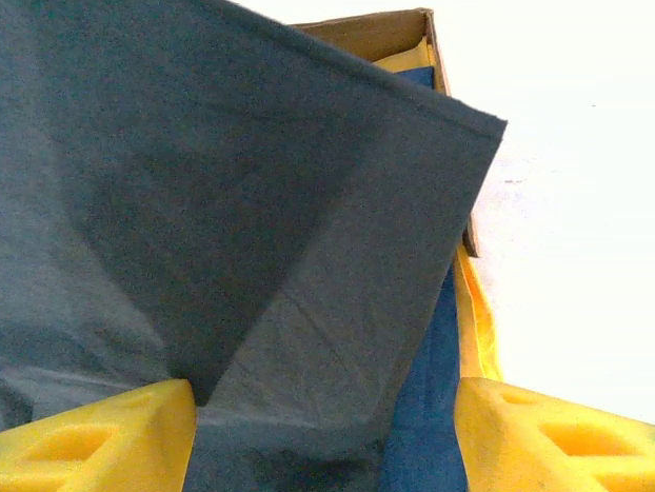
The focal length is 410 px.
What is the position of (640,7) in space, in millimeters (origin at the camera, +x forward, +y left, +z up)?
(140, -105, 80)

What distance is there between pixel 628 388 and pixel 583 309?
0.030 metres

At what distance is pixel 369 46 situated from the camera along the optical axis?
108 millimetres

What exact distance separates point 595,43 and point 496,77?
3.3 centimetres

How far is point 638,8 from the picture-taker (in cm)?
14.0

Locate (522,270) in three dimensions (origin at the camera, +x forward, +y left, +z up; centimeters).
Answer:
(14.9, -7.0, -0.9)

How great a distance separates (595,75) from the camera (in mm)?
143

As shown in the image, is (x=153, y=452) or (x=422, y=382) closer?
(x=153, y=452)

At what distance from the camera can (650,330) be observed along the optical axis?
14.1cm

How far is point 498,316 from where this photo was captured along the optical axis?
0.494 feet

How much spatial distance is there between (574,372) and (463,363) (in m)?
0.053

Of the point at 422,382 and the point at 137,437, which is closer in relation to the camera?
the point at 137,437

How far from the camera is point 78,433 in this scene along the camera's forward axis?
70 mm

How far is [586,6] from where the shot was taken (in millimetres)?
143

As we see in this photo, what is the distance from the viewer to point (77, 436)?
70mm

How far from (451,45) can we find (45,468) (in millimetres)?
166

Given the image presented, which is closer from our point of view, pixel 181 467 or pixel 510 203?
pixel 181 467
